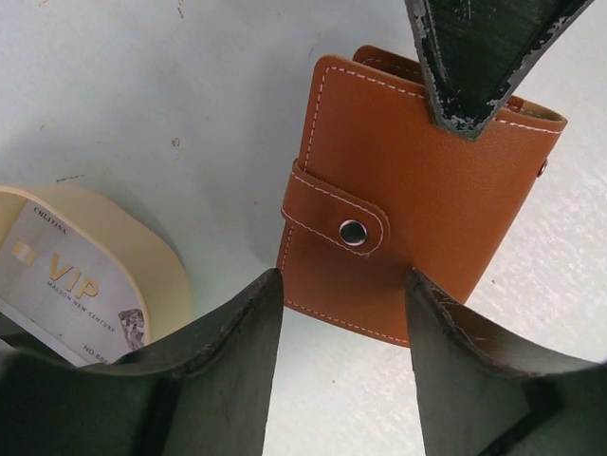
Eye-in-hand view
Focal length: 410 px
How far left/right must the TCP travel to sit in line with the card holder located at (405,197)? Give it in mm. I'd say 20 mm right.
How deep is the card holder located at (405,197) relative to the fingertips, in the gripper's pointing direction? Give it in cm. 1.0 cm ahead.
